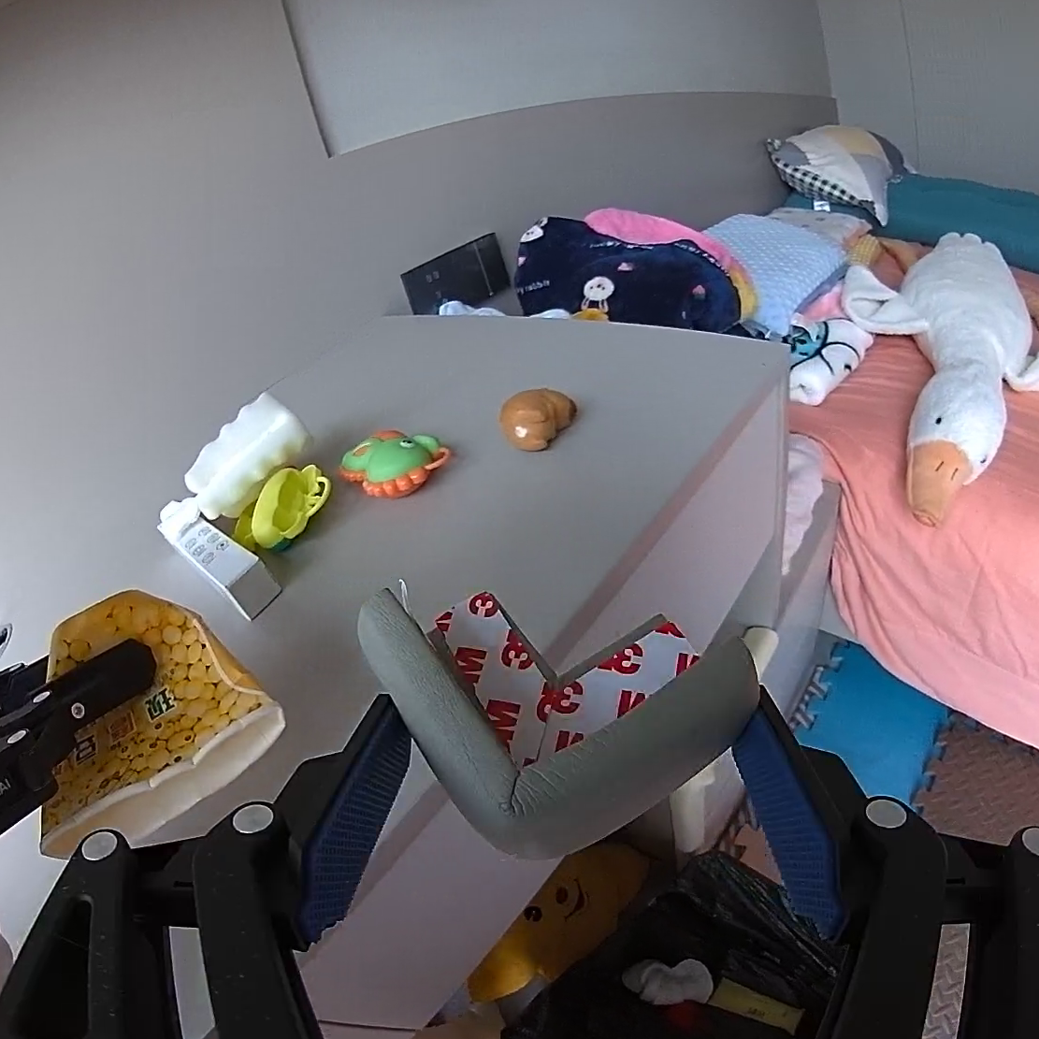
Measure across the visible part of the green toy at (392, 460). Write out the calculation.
Real span ≈ 4.4 cm
Endpoints: (364, 490), (417, 435)
Span in the image = √((417 − 364)² + (490 − 435)²) = 76 px
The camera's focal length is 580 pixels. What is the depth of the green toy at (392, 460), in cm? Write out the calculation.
Distance from the camera = focal length × real span ÷ span in the image = 580 × 4.4 ÷ 76 = 33.6 cm
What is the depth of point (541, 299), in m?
0.693
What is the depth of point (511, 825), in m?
0.083
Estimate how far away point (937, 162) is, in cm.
175.3
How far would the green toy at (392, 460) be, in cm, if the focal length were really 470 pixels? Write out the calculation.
Distance from the camera = focal length × real span ÷ span in the image = 470 × 4.4 ÷ 76 = 27.2 cm
